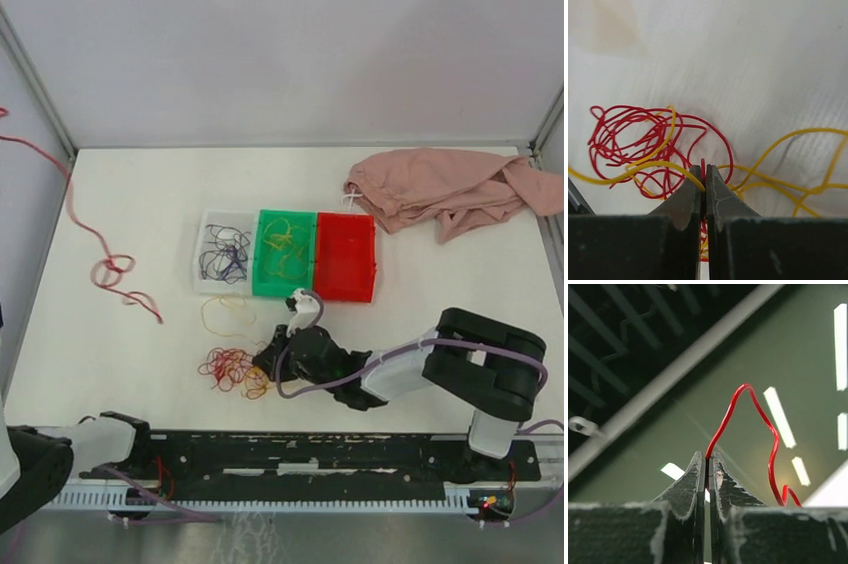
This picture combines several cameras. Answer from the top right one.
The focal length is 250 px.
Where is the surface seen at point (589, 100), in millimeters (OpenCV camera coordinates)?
(-135, -45, 286)

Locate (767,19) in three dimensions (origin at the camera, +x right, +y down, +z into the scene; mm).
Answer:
(36, -73, 152)

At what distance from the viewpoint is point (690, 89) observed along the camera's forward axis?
7.45 inches

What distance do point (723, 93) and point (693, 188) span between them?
0.284ft

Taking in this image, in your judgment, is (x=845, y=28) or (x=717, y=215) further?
(x=845, y=28)

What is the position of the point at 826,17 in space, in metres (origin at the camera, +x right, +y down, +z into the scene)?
(0.062, -0.064, 0.131)

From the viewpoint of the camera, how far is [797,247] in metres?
0.032

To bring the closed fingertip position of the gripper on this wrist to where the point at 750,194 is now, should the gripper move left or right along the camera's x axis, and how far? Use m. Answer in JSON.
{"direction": "right", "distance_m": 0.029}

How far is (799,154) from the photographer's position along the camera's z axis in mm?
138

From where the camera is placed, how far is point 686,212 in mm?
79

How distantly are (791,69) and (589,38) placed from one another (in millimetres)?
252

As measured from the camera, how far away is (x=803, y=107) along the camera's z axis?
5.41 inches

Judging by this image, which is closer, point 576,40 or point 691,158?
point 691,158

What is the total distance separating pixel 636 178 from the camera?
8.80 inches

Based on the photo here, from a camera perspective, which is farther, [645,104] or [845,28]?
[645,104]

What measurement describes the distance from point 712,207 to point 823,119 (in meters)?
0.082

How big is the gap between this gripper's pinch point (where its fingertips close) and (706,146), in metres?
0.031

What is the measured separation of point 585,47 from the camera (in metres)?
0.297

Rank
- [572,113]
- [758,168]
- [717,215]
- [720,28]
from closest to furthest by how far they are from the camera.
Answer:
[717,215], [758,168], [720,28], [572,113]

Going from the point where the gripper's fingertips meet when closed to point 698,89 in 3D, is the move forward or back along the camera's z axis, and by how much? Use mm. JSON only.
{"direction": "forward", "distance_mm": 35}

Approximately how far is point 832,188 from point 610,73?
23.0 centimetres

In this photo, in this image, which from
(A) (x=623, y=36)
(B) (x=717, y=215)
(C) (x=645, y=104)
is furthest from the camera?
(A) (x=623, y=36)

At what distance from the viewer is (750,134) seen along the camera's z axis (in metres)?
0.157

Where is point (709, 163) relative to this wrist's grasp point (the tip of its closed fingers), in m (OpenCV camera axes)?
(0.003, -0.001, 0.027)

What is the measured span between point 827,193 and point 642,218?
118mm

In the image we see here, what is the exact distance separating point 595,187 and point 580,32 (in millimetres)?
188

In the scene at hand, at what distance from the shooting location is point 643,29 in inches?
8.99
